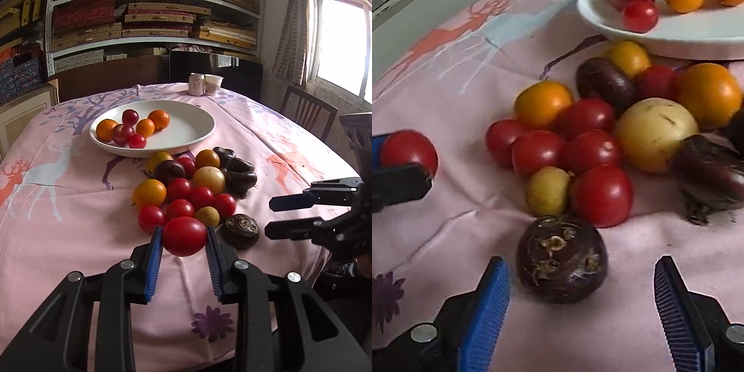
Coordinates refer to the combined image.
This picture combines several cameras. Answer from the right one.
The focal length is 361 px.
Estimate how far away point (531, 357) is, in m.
0.133
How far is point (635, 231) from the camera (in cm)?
16.7
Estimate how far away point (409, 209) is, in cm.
21.7
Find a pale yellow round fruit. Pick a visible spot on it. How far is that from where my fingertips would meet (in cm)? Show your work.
Where the fingertips would meet: pixel (586, 274), depth ≈ 12.9 cm
Pale yellow round fruit: pixel (656, 134), depth ≈ 17.5 cm
Ahead = object depth - fingertip depth = 17.5 - 12.9 = 4.6 cm
Right of the fingertips ≈ 3.5 cm
Down from the fingertips ≈ -5.6 cm
Total distance = √(ahead² + right² + down²) = √(4.6² + 3.5² + (-5.6)²) = 8.0 cm
